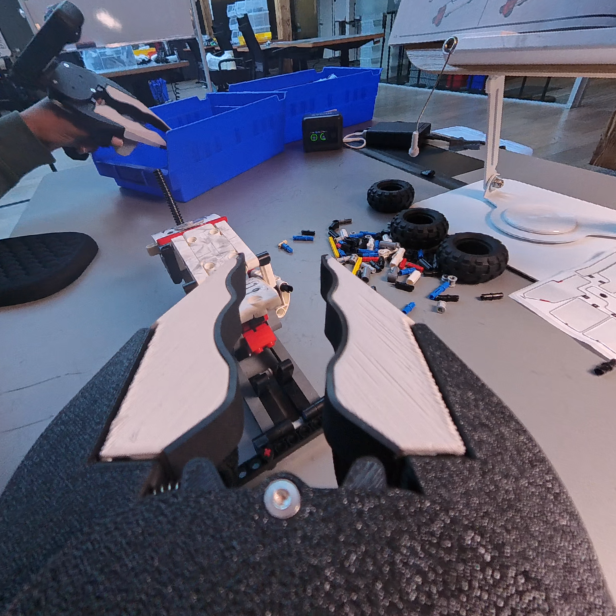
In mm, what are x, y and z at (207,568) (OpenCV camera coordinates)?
(-14, 35, 45)

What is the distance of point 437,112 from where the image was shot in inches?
138.38

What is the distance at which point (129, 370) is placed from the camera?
0.077 metres

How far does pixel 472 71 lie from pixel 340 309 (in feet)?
1.021

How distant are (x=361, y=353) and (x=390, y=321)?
0.057 feet

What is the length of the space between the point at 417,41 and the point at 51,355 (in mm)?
442

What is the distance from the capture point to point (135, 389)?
7.3cm

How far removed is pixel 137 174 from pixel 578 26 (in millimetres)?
502

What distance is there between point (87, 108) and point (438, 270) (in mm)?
474

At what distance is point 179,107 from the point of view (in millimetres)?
608

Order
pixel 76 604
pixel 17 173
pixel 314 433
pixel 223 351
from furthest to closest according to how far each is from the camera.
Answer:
pixel 17 173, pixel 314 433, pixel 223 351, pixel 76 604

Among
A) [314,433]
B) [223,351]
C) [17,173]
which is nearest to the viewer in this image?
[223,351]

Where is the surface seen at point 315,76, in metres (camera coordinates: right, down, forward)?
(0.017, -0.606, 0.814)

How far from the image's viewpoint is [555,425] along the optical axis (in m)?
0.197

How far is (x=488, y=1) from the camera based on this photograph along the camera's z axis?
260 mm

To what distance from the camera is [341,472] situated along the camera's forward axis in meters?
0.180

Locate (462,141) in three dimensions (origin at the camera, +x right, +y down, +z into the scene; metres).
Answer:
(0.270, -0.298, 0.578)

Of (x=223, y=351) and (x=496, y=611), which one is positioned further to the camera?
(x=223, y=351)

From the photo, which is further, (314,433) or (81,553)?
(314,433)

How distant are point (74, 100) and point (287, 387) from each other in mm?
460

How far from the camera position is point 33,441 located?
7.94 inches

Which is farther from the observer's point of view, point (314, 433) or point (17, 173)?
point (17, 173)

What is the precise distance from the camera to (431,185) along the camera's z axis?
45.4 centimetres
